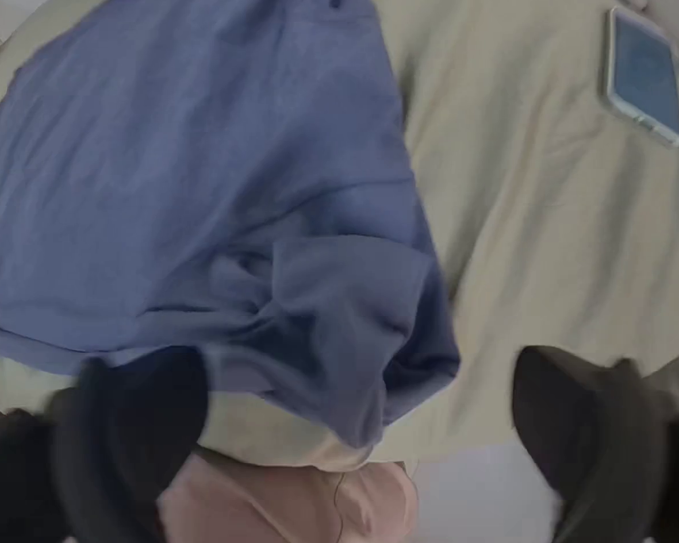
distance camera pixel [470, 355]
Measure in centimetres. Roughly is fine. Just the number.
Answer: 14
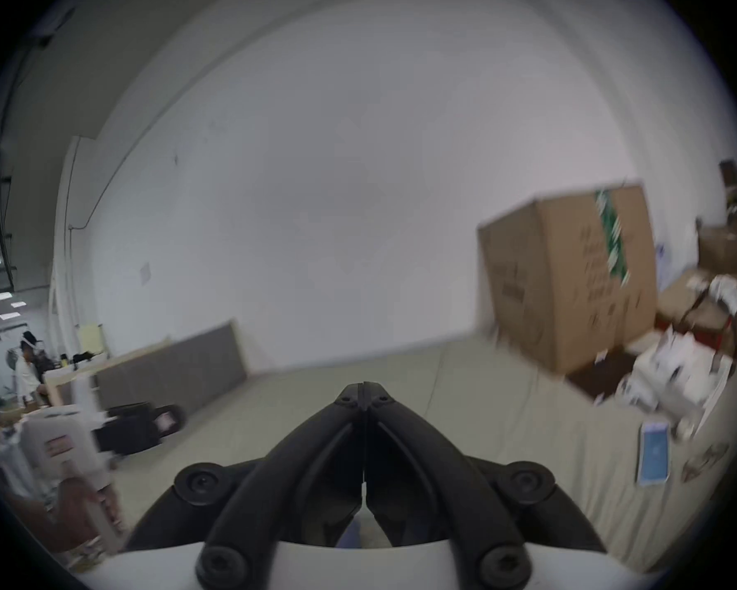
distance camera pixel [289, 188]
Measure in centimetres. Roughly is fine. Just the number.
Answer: 119
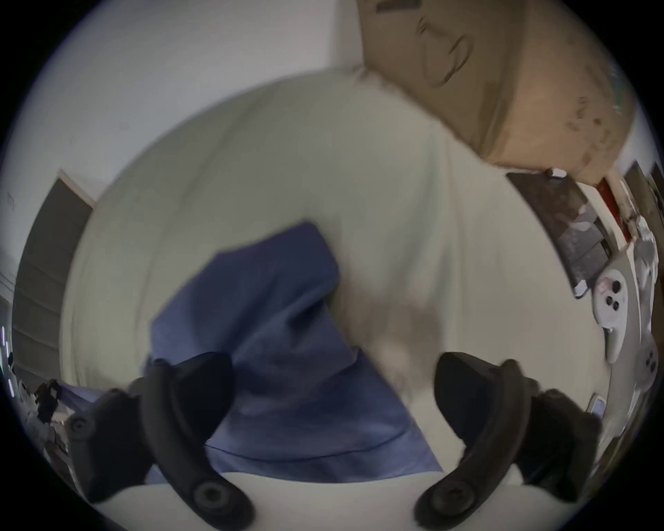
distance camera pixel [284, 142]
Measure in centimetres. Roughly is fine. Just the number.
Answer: 20
